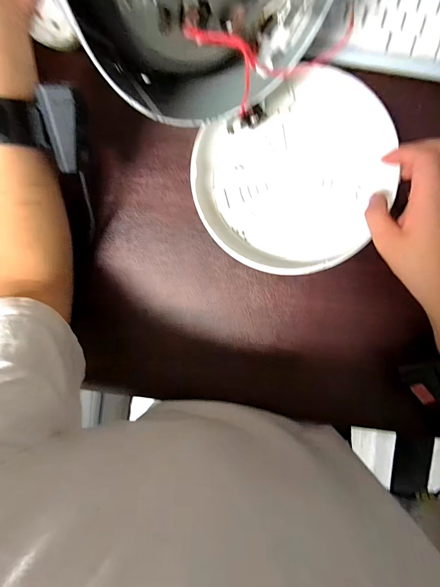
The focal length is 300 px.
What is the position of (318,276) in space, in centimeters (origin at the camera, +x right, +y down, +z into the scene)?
(10.9, -1.8, 33.2)

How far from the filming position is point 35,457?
7.44 inches

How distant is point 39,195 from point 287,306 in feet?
0.922

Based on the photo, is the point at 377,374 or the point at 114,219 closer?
the point at 377,374

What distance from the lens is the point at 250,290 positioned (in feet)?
1.134

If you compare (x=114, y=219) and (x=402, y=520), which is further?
(x=114, y=219)

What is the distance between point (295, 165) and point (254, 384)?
255mm

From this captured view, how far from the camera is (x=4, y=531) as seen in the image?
0.155 metres

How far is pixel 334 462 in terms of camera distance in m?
0.277

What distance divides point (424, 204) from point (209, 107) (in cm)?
22.7

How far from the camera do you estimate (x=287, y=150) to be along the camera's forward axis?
32.9 cm

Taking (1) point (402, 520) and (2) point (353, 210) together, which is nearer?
(1) point (402, 520)

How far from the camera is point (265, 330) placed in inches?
13.70

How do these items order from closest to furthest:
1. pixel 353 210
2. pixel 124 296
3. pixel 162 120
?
pixel 162 120 < pixel 353 210 < pixel 124 296

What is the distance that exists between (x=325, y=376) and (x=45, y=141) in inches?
14.55

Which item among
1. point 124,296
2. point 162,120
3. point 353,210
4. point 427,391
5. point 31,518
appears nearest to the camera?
point 31,518

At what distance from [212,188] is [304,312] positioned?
175mm

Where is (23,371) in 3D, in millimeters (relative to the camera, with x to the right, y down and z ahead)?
(-152, 60, 230)

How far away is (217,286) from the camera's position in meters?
0.350

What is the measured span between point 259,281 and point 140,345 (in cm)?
16.5

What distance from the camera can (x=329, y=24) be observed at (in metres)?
0.305

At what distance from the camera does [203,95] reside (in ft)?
1.007

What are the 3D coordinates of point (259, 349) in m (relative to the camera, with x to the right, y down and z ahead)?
(0.046, 0.066, 0.352)
